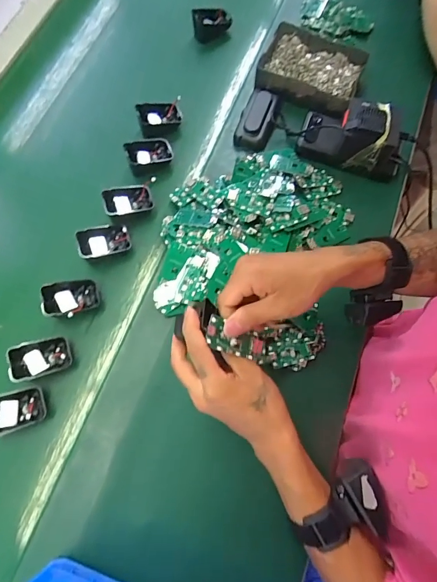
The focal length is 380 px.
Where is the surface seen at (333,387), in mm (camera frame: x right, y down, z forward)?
(149, 125, 498)

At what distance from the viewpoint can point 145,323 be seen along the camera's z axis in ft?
1.670

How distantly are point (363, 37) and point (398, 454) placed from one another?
71.9 centimetres

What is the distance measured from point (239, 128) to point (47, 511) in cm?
56.5

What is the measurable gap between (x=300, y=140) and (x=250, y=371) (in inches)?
15.38

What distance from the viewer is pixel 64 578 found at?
1.284 feet

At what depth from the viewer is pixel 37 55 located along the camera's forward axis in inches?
34.93

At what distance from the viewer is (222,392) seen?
351mm

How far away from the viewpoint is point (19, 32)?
0.748 meters

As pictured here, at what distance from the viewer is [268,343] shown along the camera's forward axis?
50.1 centimetres

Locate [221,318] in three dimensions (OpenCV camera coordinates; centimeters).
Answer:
(0.3, 2.7, 37.5)

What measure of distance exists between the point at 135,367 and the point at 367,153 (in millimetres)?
445

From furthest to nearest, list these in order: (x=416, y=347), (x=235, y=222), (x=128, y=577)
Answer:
(x=235, y=222) → (x=128, y=577) → (x=416, y=347)

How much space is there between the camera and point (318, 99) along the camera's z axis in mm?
623

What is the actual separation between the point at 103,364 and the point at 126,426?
0.085m

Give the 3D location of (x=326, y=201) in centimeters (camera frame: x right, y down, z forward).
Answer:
(16.3, -13.4, 57.8)

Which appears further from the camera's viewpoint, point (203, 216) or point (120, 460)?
point (203, 216)

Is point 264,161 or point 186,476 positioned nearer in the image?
point 186,476

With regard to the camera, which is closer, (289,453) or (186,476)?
(289,453)

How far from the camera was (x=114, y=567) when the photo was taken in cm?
41.4

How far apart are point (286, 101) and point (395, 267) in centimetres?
37.4

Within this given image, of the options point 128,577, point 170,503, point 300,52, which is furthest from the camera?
point 300,52

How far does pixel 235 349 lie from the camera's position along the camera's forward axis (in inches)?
14.95
